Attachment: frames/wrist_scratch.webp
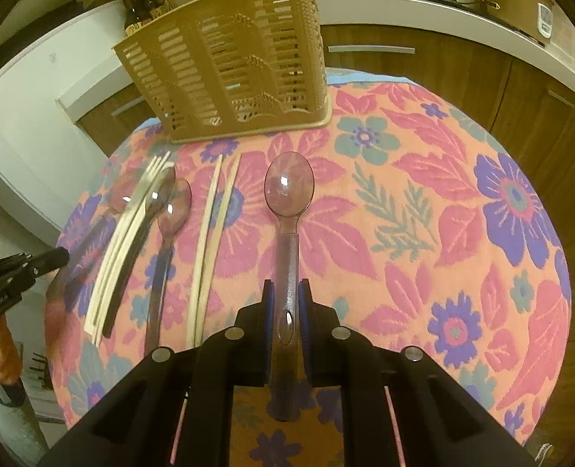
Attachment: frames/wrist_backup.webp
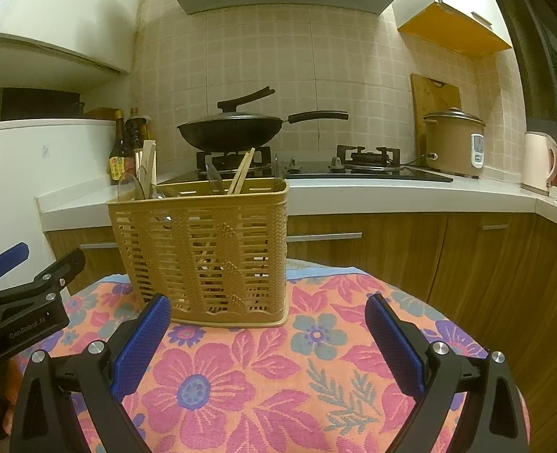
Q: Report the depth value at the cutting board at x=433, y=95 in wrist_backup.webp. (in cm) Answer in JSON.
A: {"answer_cm": 83.9}
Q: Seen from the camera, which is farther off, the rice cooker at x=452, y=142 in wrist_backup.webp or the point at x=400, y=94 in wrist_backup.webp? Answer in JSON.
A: {"answer": "point at x=400, y=94 in wrist_backup.webp"}
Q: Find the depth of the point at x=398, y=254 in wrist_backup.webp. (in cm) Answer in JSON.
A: {"answer_cm": 46.7}
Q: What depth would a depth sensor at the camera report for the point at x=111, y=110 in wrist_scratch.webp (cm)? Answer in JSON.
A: {"answer_cm": 38.0}
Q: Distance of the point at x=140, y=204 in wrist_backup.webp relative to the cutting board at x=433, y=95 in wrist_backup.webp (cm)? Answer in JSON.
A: {"answer_cm": 123.9}
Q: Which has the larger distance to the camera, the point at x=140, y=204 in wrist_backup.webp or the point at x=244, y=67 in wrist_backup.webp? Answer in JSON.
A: {"answer": "point at x=244, y=67 in wrist_backup.webp"}
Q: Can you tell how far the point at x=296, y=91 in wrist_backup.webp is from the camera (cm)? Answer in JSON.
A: {"answer_cm": 87.0}
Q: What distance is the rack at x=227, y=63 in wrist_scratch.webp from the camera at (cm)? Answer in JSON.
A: {"answer_cm": 14.9}
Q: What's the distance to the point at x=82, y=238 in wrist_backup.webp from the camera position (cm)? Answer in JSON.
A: {"answer_cm": 42.4}
